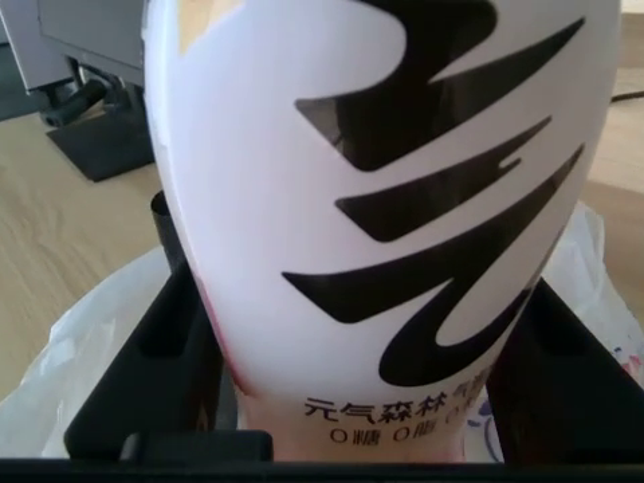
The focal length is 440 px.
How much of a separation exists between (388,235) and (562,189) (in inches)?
1.05

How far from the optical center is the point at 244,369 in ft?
0.270

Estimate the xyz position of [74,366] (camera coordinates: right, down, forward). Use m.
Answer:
(-0.104, 0.053, 0.182)

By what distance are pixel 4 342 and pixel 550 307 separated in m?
0.324

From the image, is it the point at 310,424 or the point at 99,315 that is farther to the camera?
the point at 99,315

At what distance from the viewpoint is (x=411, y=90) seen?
49 millimetres

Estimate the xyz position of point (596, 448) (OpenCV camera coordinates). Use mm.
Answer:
(41, 31, 65)

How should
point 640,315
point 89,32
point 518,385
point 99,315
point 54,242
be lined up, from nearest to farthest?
point 518,385 < point 99,315 < point 640,315 < point 54,242 < point 89,32

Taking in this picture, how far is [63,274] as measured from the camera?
1.118 ft

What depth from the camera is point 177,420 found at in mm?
68

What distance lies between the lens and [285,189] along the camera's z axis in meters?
0.056

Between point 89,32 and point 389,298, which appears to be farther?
point 89,32

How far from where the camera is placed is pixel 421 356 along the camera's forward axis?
72 millimetres

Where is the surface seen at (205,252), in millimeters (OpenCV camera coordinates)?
(-18, 2, 68)

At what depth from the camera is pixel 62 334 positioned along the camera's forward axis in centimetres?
19.1

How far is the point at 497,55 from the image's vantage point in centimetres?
4.9

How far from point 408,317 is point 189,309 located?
0.048 m

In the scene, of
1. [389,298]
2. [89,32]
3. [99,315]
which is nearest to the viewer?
[389,298]

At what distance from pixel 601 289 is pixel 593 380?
0.501 feet

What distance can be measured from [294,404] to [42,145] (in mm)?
640

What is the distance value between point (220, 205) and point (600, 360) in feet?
0.235

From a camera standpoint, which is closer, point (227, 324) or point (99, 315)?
point (227, 324)

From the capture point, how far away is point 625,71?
324 mm
